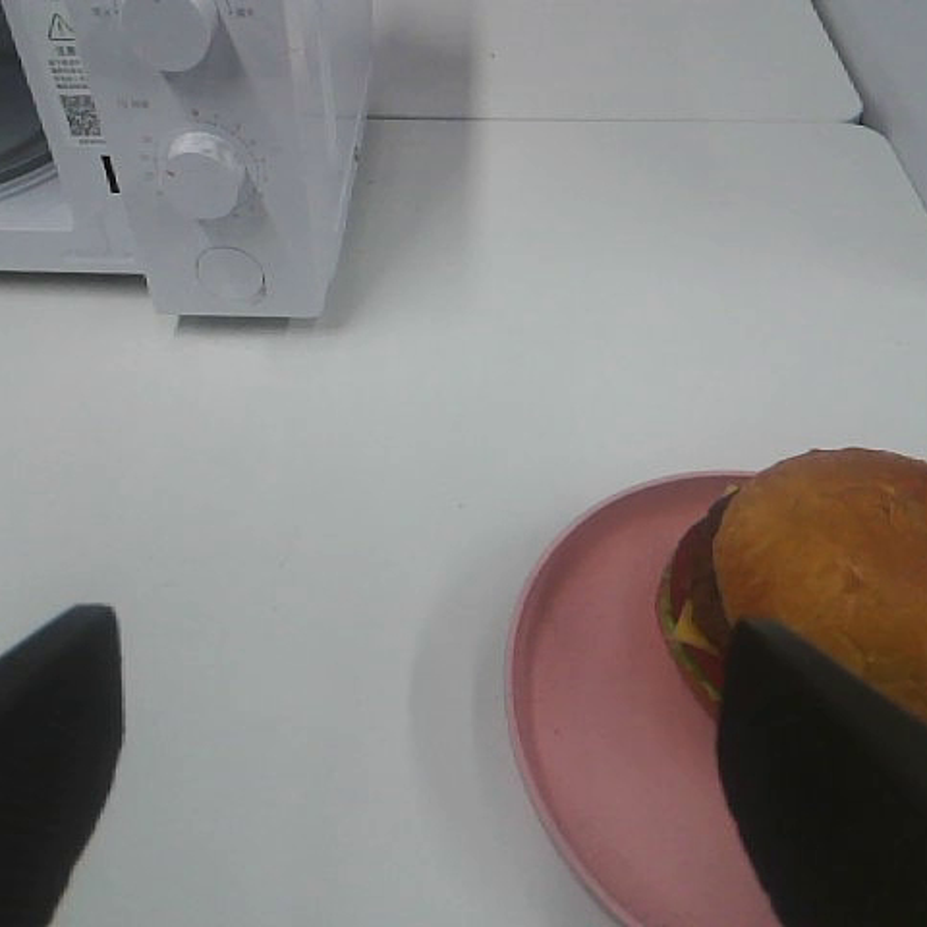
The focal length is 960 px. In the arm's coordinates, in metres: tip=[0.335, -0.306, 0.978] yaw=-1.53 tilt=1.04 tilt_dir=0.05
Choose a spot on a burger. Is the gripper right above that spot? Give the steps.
Burger: at (866, 576)
Spot straight below the gripper: below the image
Gap right in the image ~ 0.134 m
Gap up in the image ~ 0.098 m
Image right, in the arm's axes = (cos(yaw), sin(yaw)) = (cos(-1.53), sin(-1.53)) = (0.041, -0.999)
Image up, in the arm's axes = (-sin(yaw), cos(yaw)) = (0.999, 0.041)
Move = gap right * image right + gap up * image up = 0.134 * (0.041, -0.999) + 0.098 * (0.999, 0.041) = (0.103, -0.130) m
Goal = tip + move = (0.335, -0.306) + (0.103, -0.130) = (0.438, -0.436) m
Distance to move = sqrt(0.103**2 + (-0.130)**2) = 0.166 m
Lined up (within 0.02 m)? 0.166 >= 0.02, so no
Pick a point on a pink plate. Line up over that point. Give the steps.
Pink plate: at (595, 667)
Spot straight below the gripper: below the image
Gap right in the image ~ 0.066 m
Gap up in the image ~ 0.110 m
Image right, in the arm's axes = (cos(yaw), sin(yaw)) = (cos(-1.53), sin(-1.53)) = (0.041, -0.999)
Image up, in the arm's axes = (-sin(yaw), cos(yaw)) = (0.999, 0.041)
Move = gap right * image right + gap up * image up = 0.066 * (0.041, -0.999) + 0.110 * (0.999, 0.041) = (0.113, -0.061) m
Goal = tip + move = (0.335, -0.306) + (0.113, -0.061) = (0.448, -0.367) m
Distance to move = sqrt(0.113**2 + (-0.061)**2) = 0.128 m
Lined up to begin with (within 0.02 m)? 0.128 >= 0.02, so no
